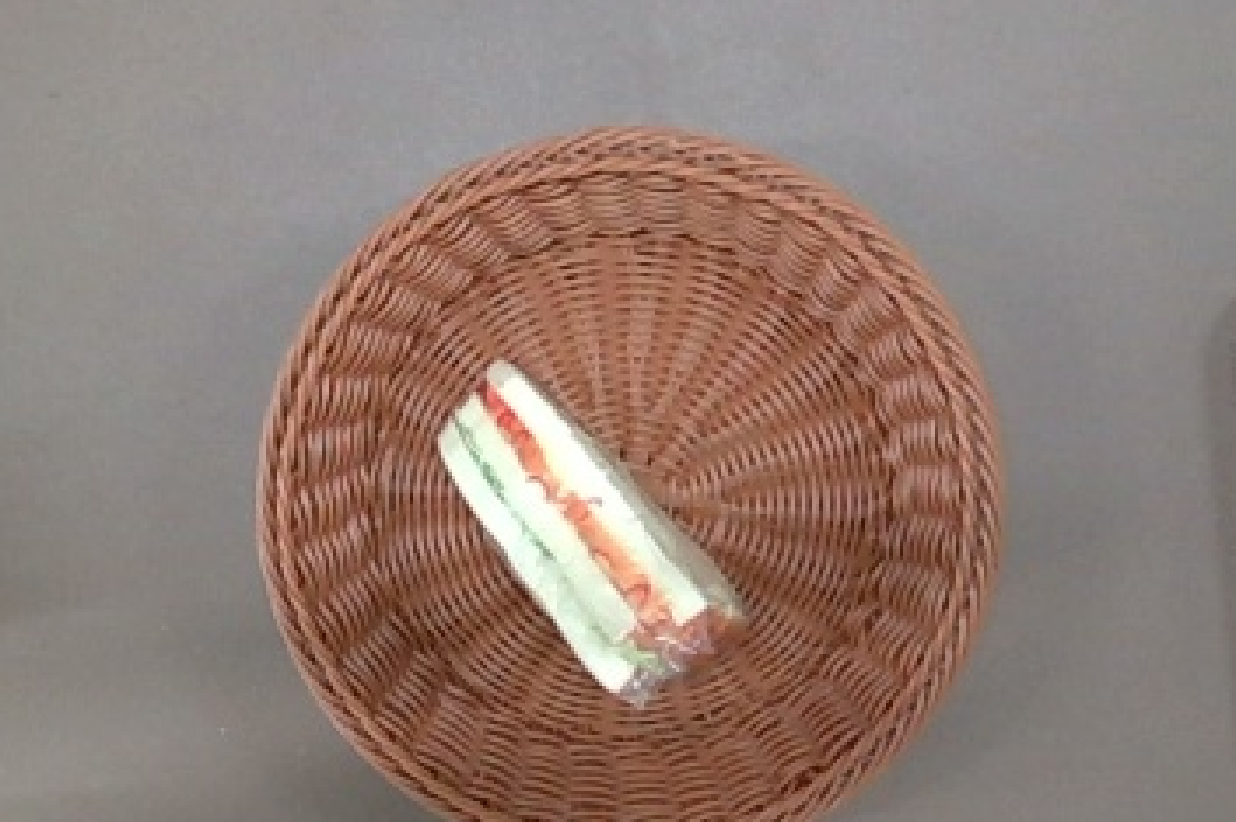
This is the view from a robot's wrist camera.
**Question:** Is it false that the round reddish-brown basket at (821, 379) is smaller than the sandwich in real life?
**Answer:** yes

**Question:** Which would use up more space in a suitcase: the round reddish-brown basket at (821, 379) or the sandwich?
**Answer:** the round reddish-brown basket

